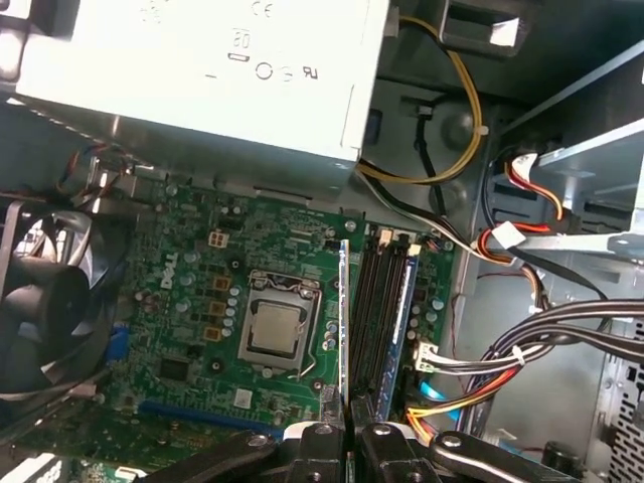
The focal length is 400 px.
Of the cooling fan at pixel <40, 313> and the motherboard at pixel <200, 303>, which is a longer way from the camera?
I'd go with the motherboard.

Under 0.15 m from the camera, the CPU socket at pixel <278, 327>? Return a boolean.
false

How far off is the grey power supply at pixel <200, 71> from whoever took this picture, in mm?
Around 148 mm.

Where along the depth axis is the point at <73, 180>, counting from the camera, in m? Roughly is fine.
Depth: 0.22 m.

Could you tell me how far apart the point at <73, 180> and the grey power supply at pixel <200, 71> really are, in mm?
roughly 121 mm

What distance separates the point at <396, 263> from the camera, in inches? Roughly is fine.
The point at <396, 263> sits about 11 in away.

